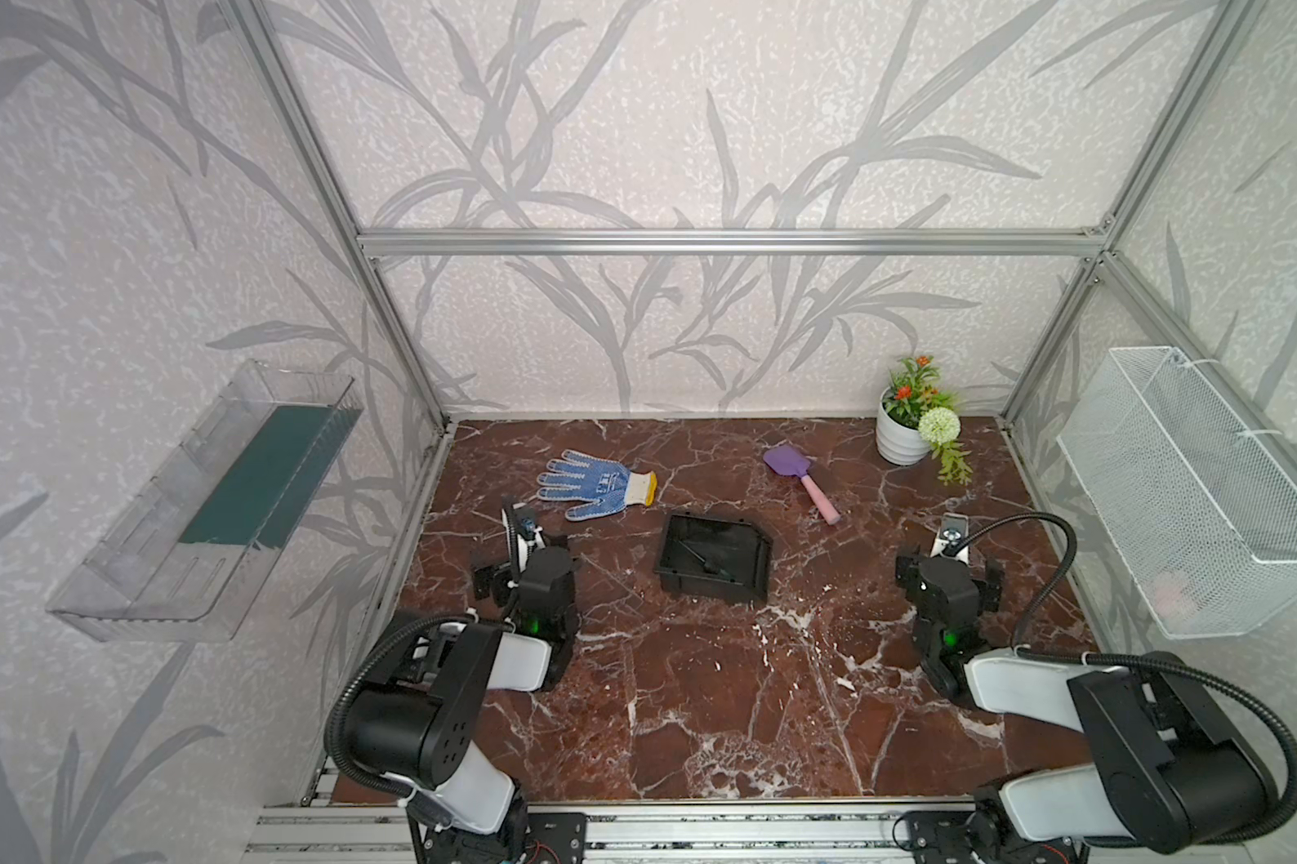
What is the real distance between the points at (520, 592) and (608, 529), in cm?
34.8
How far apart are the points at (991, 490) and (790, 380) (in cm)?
43.5
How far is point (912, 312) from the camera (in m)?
1.097
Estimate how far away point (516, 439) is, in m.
1.207
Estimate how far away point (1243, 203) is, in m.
0.755
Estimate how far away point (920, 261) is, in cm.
102.5
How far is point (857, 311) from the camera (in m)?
1.100
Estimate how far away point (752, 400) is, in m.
1.255
